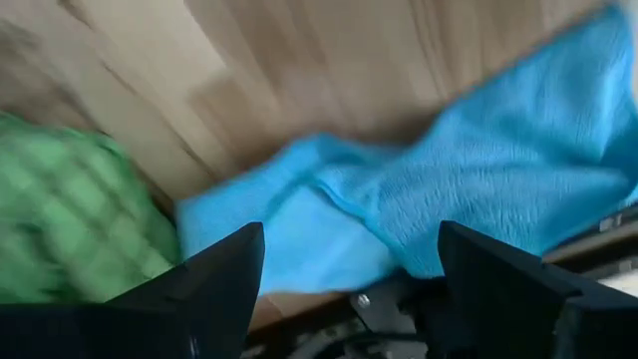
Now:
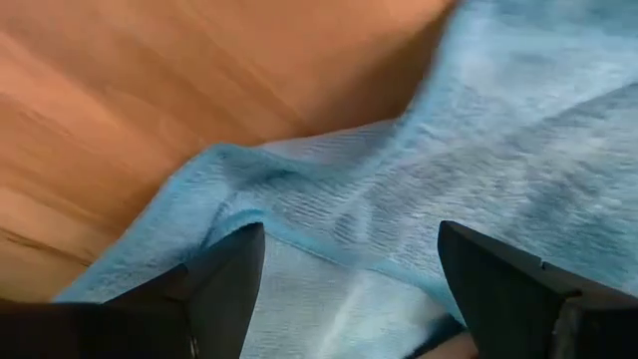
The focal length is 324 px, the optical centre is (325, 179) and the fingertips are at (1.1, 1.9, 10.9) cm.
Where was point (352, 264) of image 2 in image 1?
[358, 221]
